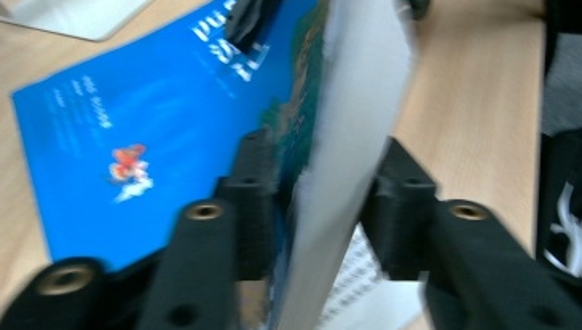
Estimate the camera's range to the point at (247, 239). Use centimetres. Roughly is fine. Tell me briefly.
The point at (247, 239) has a depth from the camera of 8 cm.
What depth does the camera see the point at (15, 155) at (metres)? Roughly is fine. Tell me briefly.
The point at (15, 155) is at a depth of 0.23 m.
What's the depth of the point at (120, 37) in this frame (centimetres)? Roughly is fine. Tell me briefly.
The range from the camera to the point at (120, 37) is 31 cm.
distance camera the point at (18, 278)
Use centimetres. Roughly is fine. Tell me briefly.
Measured from the camera, the point at (18, 278) is 18 cm away.
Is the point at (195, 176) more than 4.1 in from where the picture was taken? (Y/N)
Y.
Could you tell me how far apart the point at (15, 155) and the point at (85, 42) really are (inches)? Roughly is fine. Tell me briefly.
Taking depth into account, the point at (15, 155) and the point at (85, 42) are 5 in apart.
